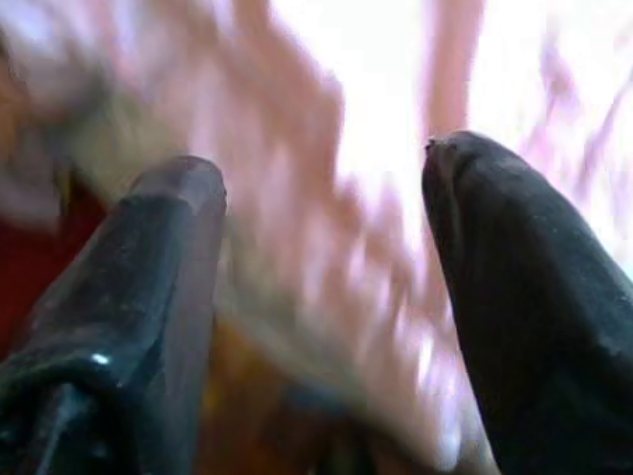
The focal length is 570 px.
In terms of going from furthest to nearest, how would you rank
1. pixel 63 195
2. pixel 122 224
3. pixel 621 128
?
1. pixel 63 195
2. pixel 621 128
3. pixel 122 224

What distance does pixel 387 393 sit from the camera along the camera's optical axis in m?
0.277

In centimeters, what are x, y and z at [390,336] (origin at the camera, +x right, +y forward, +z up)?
(3.5, 26.7, -4.8)

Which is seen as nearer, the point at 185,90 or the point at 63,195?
the point at 185,90

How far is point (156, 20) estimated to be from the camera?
0.258 m

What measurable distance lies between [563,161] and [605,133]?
2.4 cm

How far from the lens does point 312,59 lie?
24.9cm

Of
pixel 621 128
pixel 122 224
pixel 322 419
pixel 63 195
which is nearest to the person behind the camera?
pixel 122 224

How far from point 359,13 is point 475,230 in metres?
0.206

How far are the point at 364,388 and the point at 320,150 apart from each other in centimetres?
12.6

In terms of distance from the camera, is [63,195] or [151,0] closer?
[151,0]

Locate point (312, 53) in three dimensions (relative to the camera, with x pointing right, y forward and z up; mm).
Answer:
(-2, 249, 83)

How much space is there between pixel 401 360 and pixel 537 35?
16.6cm

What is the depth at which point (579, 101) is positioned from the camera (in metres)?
0.255

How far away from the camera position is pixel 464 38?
0.836 ft

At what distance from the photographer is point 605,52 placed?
257 mm

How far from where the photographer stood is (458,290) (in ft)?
0.282

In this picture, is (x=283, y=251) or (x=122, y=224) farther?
(x=283, y=251)

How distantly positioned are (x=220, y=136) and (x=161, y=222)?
0.701 ft

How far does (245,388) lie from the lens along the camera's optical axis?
85.8cm

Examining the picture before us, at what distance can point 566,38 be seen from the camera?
0.846 feet

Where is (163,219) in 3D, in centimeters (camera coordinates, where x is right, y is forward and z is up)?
(-1.9, 6.7, 0.2)

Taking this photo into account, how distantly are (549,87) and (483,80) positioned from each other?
32 mm
